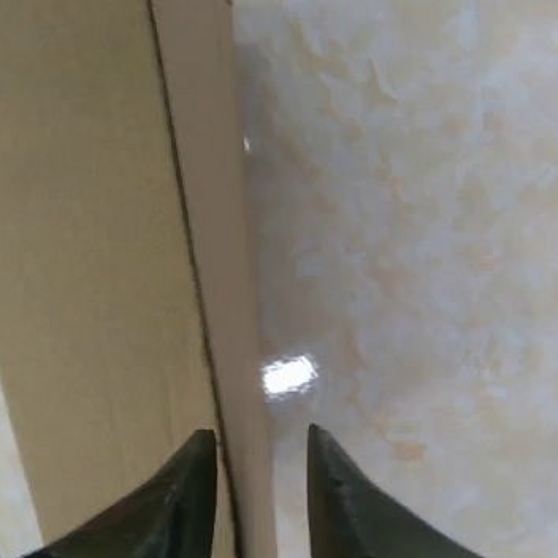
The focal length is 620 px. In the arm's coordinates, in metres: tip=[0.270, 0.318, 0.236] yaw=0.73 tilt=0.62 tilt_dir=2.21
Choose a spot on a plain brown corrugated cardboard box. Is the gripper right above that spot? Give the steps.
Plain brown corrugated cardboard box: pixel (81, 92)
Where the gripper would land: (242, 296)
Offset right in the picture: about -0.042 m
Offset up in the picture: about 0.081 m
Picture right, in the arm's axes = (cos(yaw), sin(yaw)) = (cos(0.73), sin(0.73)) = (0.745, 0.667)
Picture up, in the arm's axes = (-sin(yaw), cos(yaw)) = (-0.667, 0.745)
Move = offset right * picture right + offset up * picture up = -0.042 * (0.745, 0.667) + 0.081 * (-0.667, 0.745) = (-0.085, 0.032) m
New position = tip + move = (0.270, 0.318) + (-0.085, 0.032) = (0.185, 0.350) m
Length of the move = sqrt((-0.085)^2 + 0.032^2) = 0.091 m
Lined up (within 0.02 m)? 0.091 >= 0.02, so no
